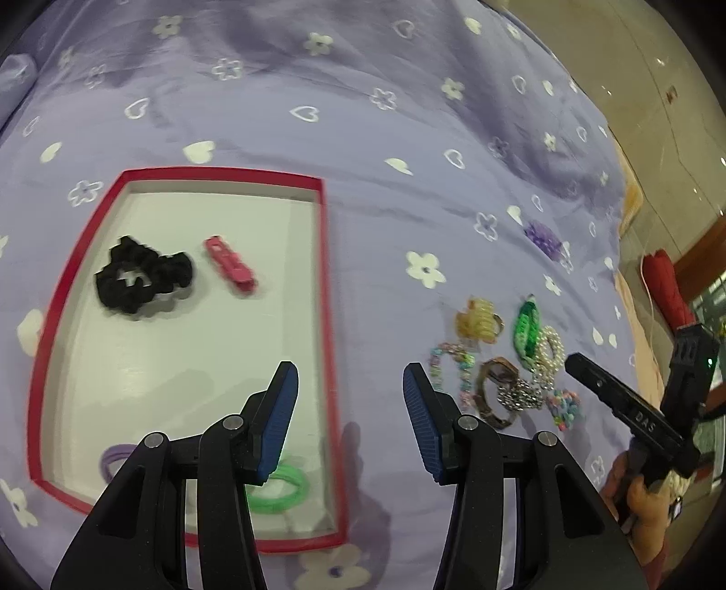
**From where this photo was taken, how far away is the spot at pixel (328, 68)? Use meters.**
About 0.314 meters.

**Need depth of the spot at pixel (127, 269) from the camera. Use meters.**
About 0.167 meters.

**At what distance from the camera does the spot at pixel (522, 270) appear? Use meters.**
About 0.326 meters.

**In this photo, does the spot at pixel (352, 289) lie less than 0.1 meters from the point the shot was taken from?**
No.

**I'd like the distance from the camera to the spot at pixel (370, 125). Use meters.**
About 0.337 meters.

**Please report the distance between the lens and the spot at pixel (201, 201). Use meters.**
About 0.226 meters.

**If you stretched a string from the spot at pixel (201, 201) straight to the spot at pixel (522, 270), how long would it be? Use meters.**
About 0.389 meters.

